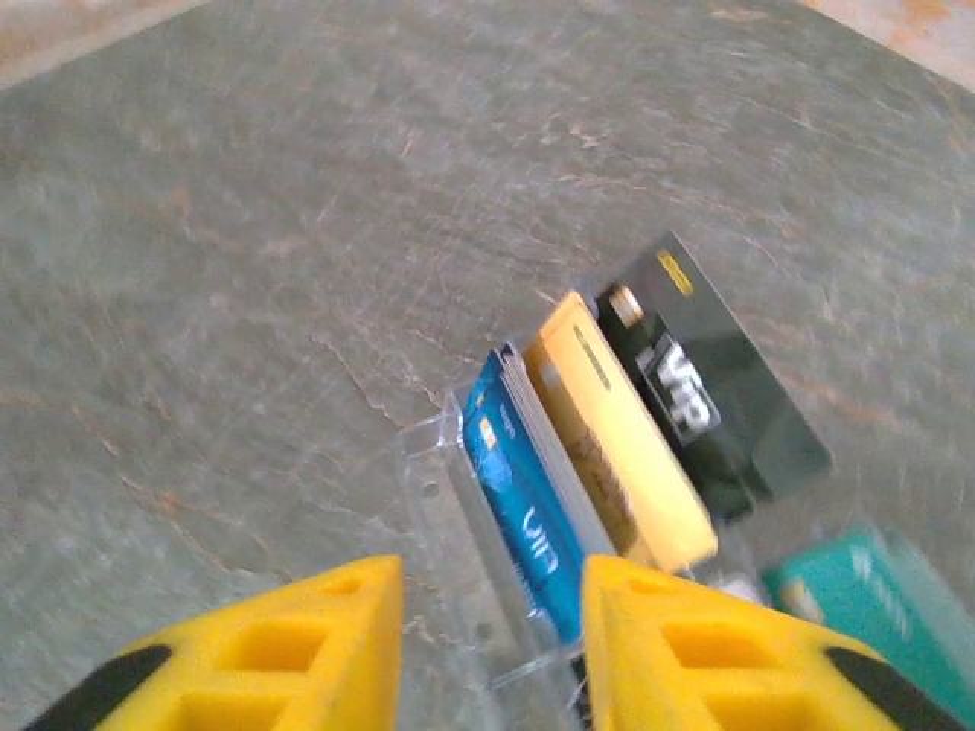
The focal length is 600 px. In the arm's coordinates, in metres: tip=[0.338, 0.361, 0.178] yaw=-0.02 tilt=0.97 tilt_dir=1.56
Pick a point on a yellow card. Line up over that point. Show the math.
Yellow card: pixel (626, 427)
Spot straight below the gripper: (503, 652)
Gap right in the image ≈ 0.039 m
Gap up in the image ≈ 0.057 m
Image right, in the arm's axes = (cos(yaw), sin(yaw)) = (cos(-0.02), sin(-0.02)) = (1.000, -0.020)
Image up, in the arm's axes = (-sin(yaw), cos(yaw)) = (0.020, 1.000)
Move = gap right · image right + gap up · image up = 0.039 · (1.000, -0.020) + 0.057 · (0.020, 1.000) = (0.040, 0.056) m
Goal = tip + move = (0.338, 0.361) + (0.040, 0.056) = (0.378, 0.417) m
Distance to move = √(0.040² + 0.056²) = 0.069 m
Lined up to begin with (within 0.02 m)? 0.069 ≥ 0.02, so no
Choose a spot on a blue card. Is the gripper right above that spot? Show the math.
Blue card: pixel (526, 510)
Spot straight below the gripper: (503, 652)
Gap right in the image ≈ 0.008 m
Gap up in the image ≈ 0.040 m
Image right, in the arm's axes = (cos(yaw), sin(yaw)) = (cos(-0.02), sin(-0.02)) = (1.000, -0.020)
Image up, in the arm's axes = (-sin(yaw), cos(yaw)) = (0.020, 1.000)
Move = gap right · image right + gap up · image up = 0.008 · (1.000, -0.020) + 0.040 · (0.020, 1.000) = (0.009, 0.040) m
Goal = tip + move = (0.338, 0.361) + (0.009, 0.040) = (0.347, 0.401) m
Distance to move = √(0.009² + 0.040²) = 0.041 m
Lined up (within 0.02 m)? 0.041 ≥ 0.02, so no
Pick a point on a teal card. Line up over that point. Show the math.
Teal card: pixel (875, 585)
Spot straight below the gripper: (503, 652)
Gap right in the image ≈ 0.087 m
Gap up in the image ≈ 0.007 m
Image right, in the arm's axes = (cos(yaw), sin(yaw)) = (cos(-0.02), sin(-0.02)) = (1.000, -0.020)
Image up, in the arm's axes = (-sin(yaw), cos(yaw)) = (0.020, 1.000)
Move = gap right · image right + gap up · image up = 0.087 · (1.000, -0.020) + 0.007 · (0.020, 1.000) = (0.087, 0.005) m
Goal = tip + move = (0.338, 0.361) + (0.087, 0.005) = (0.425, 0.366) m
Distance to move = √(0.087² + 0.005²) = 0.087 m
Lined up to begin with (within 0.02 m)? 0.087 ≥ 0.02, so no
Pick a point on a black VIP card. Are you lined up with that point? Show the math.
Black VIP card: pixel (710, 404)
Spot straight below the gripper: (503, 652)
Gap right in the image ≈ 0.062 m
Gap up in the image ≈ 0.059 m
Image right, in the arm's axes = (cos(yaw), sin(yaw)) = (cos(-0.02), sin(-0.02)) = (1.000, -0.020)
Image up, in the arm's axes = (-sin(yaw), cos(yaw)) = (0.020, 1.000)
Move = gap right · image right + gap up · image up = 0.062 · (1.000, -0.020) + 0.059 · (0.020, 1.000) = (0.063, 0.058) m
Goal = tip + move = (0.338, 0.361) + (0.063, 0.058) = (0.401, 0.419) m
Distance to move = √(0.063² + 0.058²) = 0.086 m
Lined up (within 0.02 m)? 0.086 ≥ 0.02, so no
